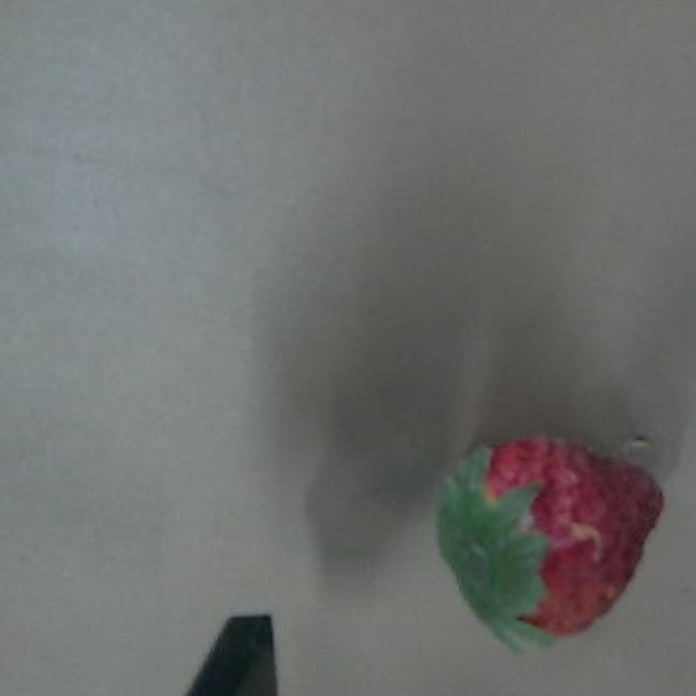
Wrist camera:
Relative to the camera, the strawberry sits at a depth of 5.0 in.
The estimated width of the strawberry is 1.2 in.
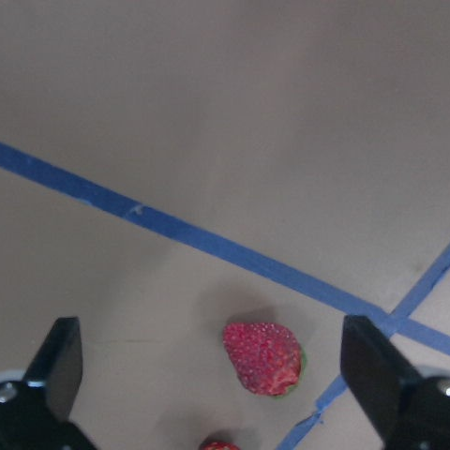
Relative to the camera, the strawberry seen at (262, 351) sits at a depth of 7.4 in.
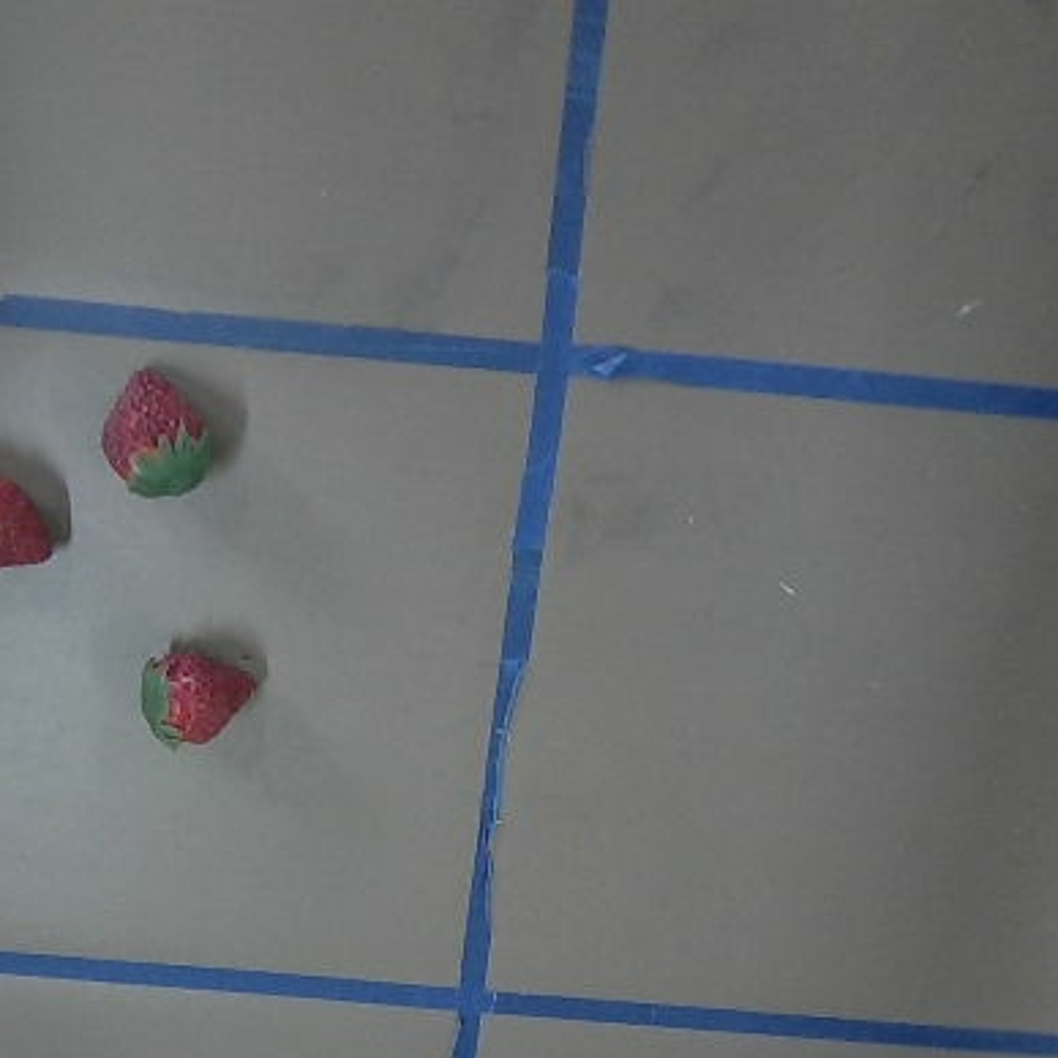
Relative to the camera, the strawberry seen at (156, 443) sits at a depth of 15.0 in.
